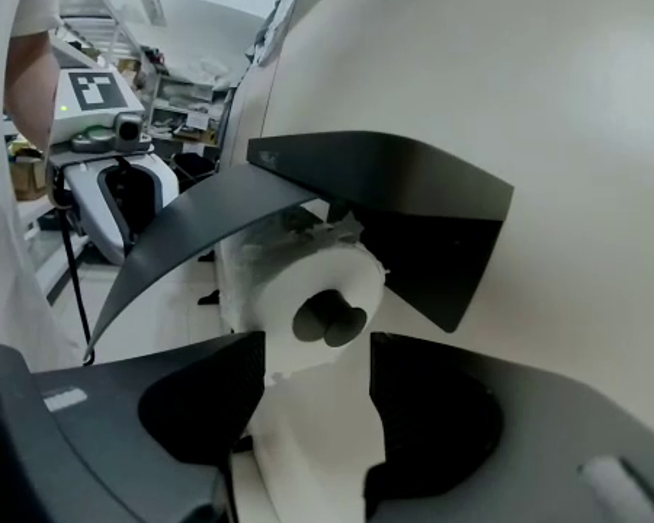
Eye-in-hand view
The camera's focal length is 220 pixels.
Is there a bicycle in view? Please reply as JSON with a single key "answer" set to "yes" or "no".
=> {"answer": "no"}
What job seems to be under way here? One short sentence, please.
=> It looks like a gripper is being lined up to pick up a white paper roll.
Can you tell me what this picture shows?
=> A gripper's dark jaws are close to a white roll with a hollow core on a pale surface, with a cluttered room and another device in the background.
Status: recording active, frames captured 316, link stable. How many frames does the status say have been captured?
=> 316 frames
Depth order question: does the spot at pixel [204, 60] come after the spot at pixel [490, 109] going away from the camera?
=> yes
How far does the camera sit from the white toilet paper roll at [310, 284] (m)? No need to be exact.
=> Estimated at 0.1 meters.
